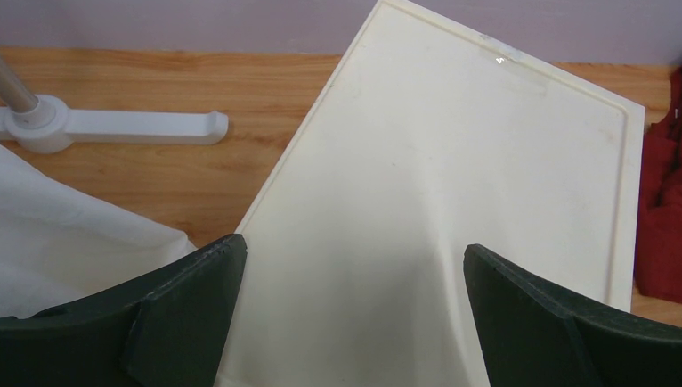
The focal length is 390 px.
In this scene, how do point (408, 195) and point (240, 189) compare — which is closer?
point (408, 195)

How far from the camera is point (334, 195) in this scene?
0.540 ft

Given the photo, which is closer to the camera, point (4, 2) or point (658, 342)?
point (658, 342)

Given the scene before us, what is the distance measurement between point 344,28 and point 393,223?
0.395 metres

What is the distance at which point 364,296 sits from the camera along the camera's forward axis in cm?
14.8

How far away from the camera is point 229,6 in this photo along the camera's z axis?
0.447m

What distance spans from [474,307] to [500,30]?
0.497 m

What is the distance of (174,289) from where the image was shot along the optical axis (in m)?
0.094

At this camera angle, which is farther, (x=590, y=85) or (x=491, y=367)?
(x=590, y=85)

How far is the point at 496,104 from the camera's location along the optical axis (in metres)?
0.202

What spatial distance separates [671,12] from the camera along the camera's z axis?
518 millimetres

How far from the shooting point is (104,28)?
17.89 inches

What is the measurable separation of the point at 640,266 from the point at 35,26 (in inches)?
29.47

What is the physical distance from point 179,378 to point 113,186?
36.9 cm

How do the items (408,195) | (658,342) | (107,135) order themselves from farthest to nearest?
(107,135)
(408,195)
(658,342)

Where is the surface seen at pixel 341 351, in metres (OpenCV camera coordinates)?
(0.000, 0.057, 0.138)

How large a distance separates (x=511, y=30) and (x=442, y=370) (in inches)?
20.35

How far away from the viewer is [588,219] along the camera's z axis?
0.591ft

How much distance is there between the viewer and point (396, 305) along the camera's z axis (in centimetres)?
14.8

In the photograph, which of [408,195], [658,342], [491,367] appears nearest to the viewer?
[658,342]

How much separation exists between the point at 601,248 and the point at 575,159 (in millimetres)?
48

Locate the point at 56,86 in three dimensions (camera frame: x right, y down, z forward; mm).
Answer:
(-324, -122, 448)

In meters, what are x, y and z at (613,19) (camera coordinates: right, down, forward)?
(0.380, -0.242, 0.519)
